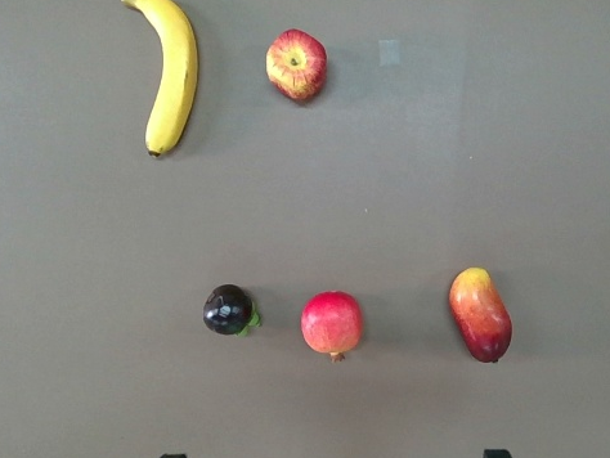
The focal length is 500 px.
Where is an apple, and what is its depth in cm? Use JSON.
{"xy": [296, 55], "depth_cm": 54.9}
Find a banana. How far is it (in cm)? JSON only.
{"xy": [167, 18], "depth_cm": 57.0}
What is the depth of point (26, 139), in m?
0.620
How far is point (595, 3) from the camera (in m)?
0.587
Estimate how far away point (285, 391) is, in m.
0.675
